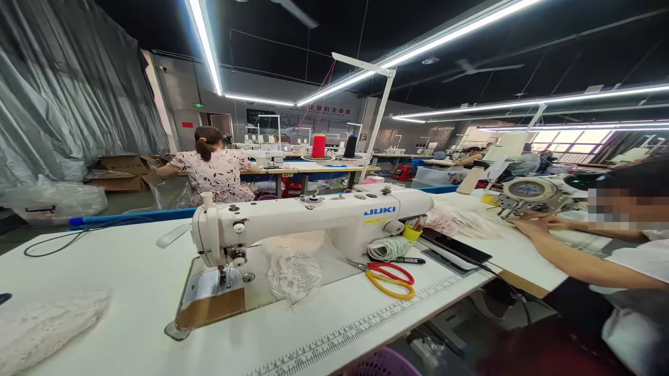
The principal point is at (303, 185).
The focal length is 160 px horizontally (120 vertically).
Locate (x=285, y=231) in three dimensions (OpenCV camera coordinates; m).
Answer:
(-0.031, 0.106, 0.284)

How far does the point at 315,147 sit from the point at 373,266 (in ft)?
1.607

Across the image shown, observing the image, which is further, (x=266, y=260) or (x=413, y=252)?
(x=413, y=252)

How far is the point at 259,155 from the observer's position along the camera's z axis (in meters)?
1.550

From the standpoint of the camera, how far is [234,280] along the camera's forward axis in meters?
0.339

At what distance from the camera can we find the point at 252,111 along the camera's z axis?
542.8 centimetres

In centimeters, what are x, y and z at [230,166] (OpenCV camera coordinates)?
(-47.1, -17.2, 106.6)

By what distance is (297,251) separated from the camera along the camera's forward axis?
1.368ft

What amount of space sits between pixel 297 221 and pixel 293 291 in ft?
0.633

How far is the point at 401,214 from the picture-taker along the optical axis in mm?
448

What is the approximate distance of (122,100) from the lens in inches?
98.34

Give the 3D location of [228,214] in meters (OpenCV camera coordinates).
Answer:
(-0.116, 0.058, 0.254)

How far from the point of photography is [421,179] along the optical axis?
11.451ft

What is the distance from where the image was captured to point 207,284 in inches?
12.82

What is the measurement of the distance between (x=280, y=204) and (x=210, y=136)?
107.0cm

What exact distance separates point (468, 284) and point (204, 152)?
1292 mm

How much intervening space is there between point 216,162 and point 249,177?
0.676 meters

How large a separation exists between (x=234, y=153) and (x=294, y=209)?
0.995 meters

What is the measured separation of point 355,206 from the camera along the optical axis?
0.334m
